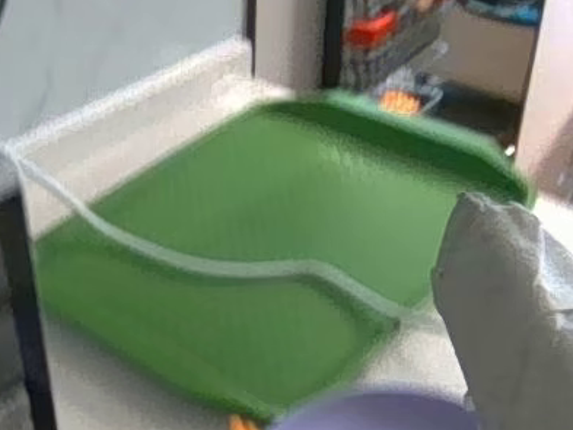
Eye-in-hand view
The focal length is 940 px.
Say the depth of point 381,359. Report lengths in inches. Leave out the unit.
28.4
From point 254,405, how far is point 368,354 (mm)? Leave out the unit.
105
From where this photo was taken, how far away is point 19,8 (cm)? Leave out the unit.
77.7
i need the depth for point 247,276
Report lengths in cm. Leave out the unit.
77.8
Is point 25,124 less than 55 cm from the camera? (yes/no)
no
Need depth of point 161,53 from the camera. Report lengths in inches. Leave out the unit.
37.0
